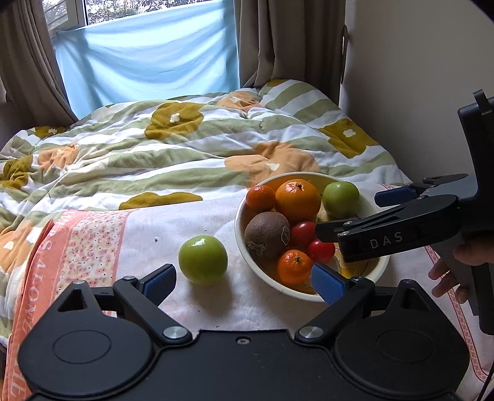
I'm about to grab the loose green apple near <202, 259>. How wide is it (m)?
0.054 m
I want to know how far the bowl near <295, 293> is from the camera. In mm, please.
215 mm
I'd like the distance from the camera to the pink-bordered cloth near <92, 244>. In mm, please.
299 mm
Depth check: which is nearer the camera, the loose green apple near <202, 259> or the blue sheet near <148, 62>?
The loose green apple
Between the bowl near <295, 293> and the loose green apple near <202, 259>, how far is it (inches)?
4.0 in
